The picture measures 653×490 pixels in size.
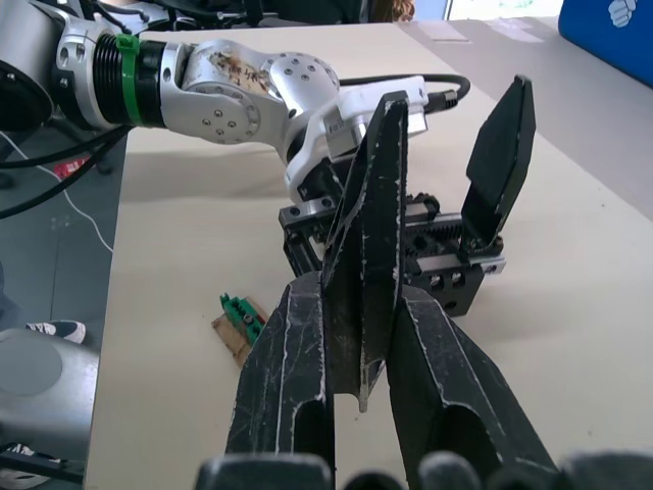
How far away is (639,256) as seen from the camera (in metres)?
0.28

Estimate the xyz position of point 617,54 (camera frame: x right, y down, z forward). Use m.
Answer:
(0.382, -0.254, 0.522)

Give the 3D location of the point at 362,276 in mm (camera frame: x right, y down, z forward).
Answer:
(6, 6, 75)

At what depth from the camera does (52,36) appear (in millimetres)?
247

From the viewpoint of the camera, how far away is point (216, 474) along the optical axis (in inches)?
1.82

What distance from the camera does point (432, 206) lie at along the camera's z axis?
7.73 inches

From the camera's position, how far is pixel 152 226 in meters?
0.28

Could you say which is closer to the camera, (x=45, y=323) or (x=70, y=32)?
(x=70, y=32)

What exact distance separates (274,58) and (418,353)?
0.828 ft

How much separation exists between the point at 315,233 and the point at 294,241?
12 mm

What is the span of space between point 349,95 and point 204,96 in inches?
4.33

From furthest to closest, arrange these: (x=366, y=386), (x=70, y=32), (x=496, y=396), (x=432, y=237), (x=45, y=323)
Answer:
1. (x=45, y=323)
2. (x=70, y=32)
3. (x=432, y=237)
4. (x=366, y=386)
5. (x=496, y=396)

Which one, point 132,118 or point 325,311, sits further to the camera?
point 132,118

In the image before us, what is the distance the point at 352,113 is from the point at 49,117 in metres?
0.21

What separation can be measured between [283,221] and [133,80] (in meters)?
0.14

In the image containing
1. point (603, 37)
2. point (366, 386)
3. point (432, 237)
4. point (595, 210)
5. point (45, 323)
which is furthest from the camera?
point (45, 323)

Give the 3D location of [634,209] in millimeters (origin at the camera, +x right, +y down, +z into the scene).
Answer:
(243, -30, 315)

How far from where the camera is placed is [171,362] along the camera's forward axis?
0.671ft

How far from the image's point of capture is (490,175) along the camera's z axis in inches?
6.55

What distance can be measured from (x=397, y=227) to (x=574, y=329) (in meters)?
0.21

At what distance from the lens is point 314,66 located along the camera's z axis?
26.7 cm

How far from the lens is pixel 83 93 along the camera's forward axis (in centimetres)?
24.9

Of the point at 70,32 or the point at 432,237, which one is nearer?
the point at 432,237
